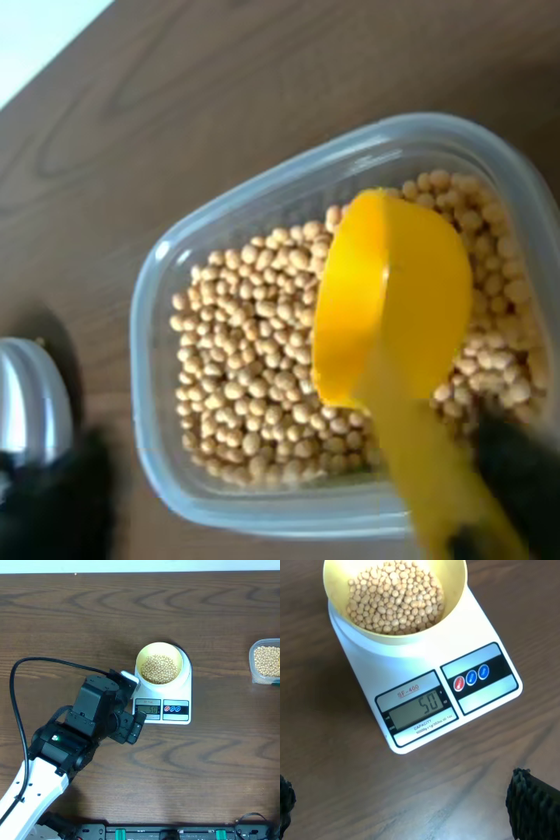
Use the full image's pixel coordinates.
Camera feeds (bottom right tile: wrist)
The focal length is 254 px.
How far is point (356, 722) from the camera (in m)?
0.261
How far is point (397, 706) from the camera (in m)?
0.247
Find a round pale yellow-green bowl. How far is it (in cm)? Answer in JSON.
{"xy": [334, 583], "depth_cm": 21.4}
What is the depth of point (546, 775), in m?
0.256
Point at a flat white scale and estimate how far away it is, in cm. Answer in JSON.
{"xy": [361, 669], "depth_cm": 25.1}
